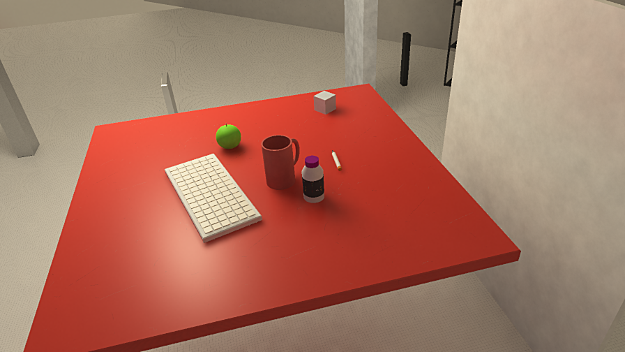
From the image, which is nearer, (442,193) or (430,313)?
(442,193)

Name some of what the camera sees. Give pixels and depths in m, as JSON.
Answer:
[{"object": "keyboard", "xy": [211, 198], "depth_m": 1.001}, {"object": "mug", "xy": [280, 160], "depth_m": 0.996}, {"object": "block", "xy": [324, 102], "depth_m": 1.317}, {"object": "bottle", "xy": [312, 180], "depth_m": 0.960}]

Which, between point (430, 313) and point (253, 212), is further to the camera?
point (430, 313)

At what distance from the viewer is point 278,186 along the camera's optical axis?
40.74 inches

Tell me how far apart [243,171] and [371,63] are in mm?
1579

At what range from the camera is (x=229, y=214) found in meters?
0.95

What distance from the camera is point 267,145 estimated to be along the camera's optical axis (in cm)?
103.6

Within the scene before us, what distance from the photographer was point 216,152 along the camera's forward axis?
119.3cm

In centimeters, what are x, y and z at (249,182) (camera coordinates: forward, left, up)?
(107.1, 15.1, -1.6)

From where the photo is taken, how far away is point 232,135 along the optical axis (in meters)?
1.17

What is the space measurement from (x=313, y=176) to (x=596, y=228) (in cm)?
69.5

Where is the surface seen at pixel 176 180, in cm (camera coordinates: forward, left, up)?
(106.5, 32.4, -1.1)

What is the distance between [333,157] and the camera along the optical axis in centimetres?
113.0

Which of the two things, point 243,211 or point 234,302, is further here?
point 243,211

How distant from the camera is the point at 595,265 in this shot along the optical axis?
3.586ft

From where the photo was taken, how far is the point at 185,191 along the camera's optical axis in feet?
3.37

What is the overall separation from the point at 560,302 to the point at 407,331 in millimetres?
481

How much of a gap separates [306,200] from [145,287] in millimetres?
374
